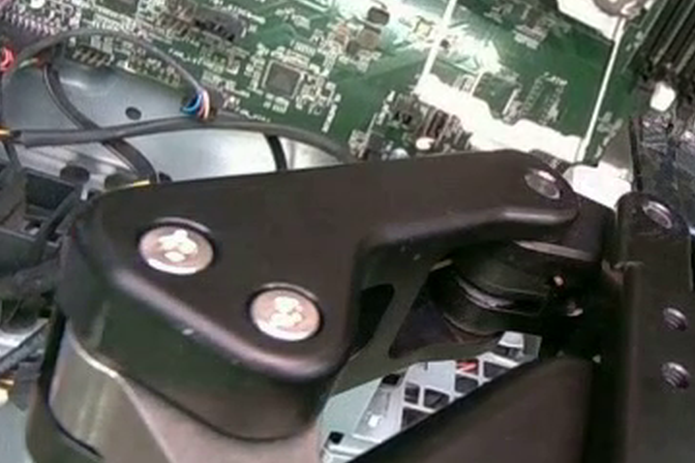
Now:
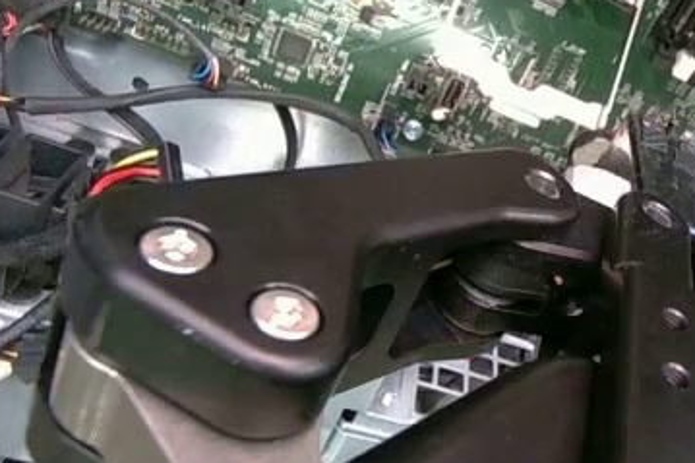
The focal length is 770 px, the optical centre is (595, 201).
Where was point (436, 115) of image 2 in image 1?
[421, 144]
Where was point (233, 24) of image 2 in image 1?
[223, 57]
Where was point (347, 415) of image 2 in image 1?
[334, 437]
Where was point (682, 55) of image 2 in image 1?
[660, 86]
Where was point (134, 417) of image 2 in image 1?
on the gripper
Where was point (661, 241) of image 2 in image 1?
on the gripper
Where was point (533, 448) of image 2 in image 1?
on the gripper
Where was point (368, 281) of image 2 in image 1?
on the gripper
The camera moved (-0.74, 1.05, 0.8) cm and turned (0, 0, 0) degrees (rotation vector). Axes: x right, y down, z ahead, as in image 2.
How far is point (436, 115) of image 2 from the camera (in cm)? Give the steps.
Match in image 1: (421, 144)
Lens distortion: small
With the camera's turn undone = (421, 144) rotated by (0, 0, 0) degrees = (421, 144)
Disparity in y = 144 - 115 = 29 px
Pixels from centre = 144 - 201 = -57 px
Depth = (focal length * move down - pixels from centre * move ahead) / disparity = (770 * 1.05 - (-57) * 0.8) / 29 = (808.5 - (-45.6)) / 29 = 854.1 / 29 = 29.5 cm
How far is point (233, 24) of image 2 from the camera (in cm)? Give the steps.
Match in image 1: (223, 57)
Lens distortion: small
With the camera's turn undone = (223, 57) rotated by (0, 0, 0) degrees = (223, 57)
Disparity in y = 57 - 24 = 33 px
Pixels from centre = 57 - 201 = -144 px
Depth = (focal length * move down - pixels from centre * move ahead) / disparity = (770 * 1.05 - (-144) * 0.8) / 33 = (808.5 - (-115.2)) / 33 = 923.7 / 33 = 28.0 cm
